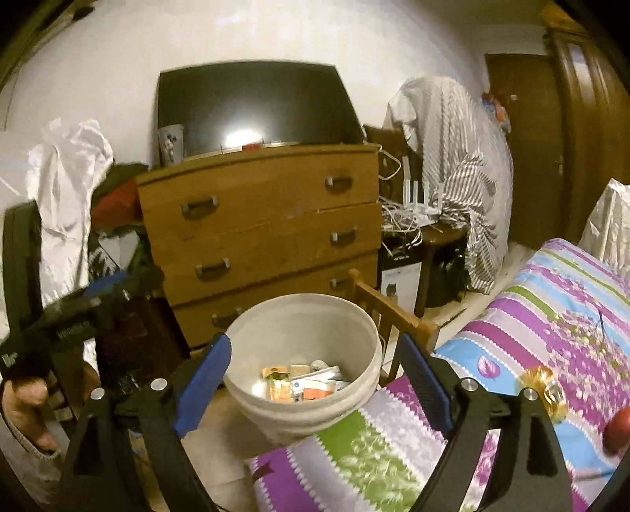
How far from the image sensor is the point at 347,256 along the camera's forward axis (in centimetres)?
82.7

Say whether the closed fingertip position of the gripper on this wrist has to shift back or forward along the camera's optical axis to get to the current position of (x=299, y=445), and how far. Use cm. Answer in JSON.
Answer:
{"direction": "forward", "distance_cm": 9.2}

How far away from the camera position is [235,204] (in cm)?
60.6

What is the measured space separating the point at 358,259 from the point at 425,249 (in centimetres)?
33.5

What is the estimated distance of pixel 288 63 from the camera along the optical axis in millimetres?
782

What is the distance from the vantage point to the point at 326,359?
47.5cm

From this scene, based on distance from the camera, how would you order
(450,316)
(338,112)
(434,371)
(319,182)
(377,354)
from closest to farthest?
(434,371) → (377,354) → (319,182) → (338,112) → (450,316)

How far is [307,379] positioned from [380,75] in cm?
149.7

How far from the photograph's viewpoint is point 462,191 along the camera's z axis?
102.7 cm

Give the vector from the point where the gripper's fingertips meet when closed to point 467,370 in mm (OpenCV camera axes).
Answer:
(212, 103, 140)

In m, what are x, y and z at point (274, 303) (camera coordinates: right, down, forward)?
(-0.074, 0.059, 0.424)

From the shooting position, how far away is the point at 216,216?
59.5 centimetres

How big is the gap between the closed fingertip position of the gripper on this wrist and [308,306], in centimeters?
31.1

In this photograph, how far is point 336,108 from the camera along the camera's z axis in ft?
2.89

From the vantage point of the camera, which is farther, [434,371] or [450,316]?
[450,316]

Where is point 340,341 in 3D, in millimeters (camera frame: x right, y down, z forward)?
(47, 133, 438)

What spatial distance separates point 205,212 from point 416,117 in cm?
124.5

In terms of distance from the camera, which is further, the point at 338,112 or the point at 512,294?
the point at 338,112

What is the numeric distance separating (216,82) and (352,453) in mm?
1117

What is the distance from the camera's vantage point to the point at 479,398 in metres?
0.06

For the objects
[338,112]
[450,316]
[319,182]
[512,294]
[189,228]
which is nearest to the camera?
[512,294]

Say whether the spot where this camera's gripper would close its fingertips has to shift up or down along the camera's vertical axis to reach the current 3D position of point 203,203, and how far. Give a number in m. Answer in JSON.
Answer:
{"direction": "up", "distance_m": 0.211}

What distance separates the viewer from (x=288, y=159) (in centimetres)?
62.2

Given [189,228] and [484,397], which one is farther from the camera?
[189,228]

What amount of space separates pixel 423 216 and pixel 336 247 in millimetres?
563

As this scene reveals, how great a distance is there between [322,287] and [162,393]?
0.78 meters

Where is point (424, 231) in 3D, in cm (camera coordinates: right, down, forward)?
(49.6, -17.9, 102.0)
